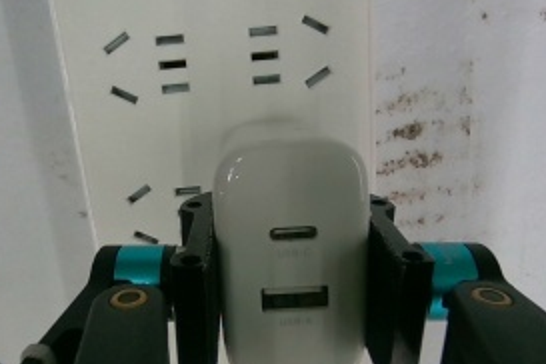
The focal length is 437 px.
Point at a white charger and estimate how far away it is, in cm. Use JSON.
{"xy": [290, 263], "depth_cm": 8.4}
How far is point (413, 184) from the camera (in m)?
0.159
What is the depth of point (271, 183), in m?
0.080
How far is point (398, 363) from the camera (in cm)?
8.0
